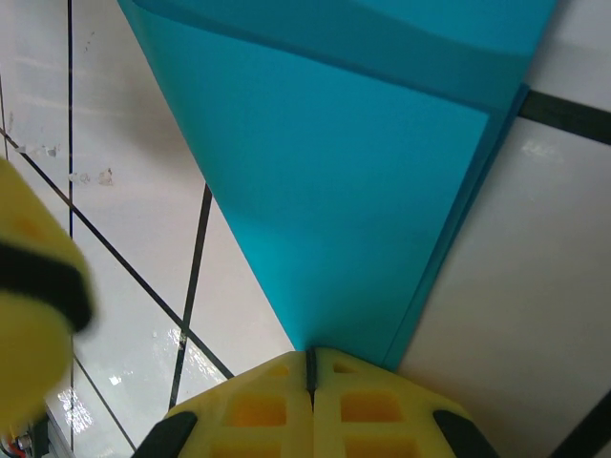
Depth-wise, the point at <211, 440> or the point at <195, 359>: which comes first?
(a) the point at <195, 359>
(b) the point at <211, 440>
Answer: (b)
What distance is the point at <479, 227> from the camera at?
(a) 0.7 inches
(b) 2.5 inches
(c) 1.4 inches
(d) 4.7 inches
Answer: (b)
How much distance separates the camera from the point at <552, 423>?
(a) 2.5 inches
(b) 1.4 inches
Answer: (a)
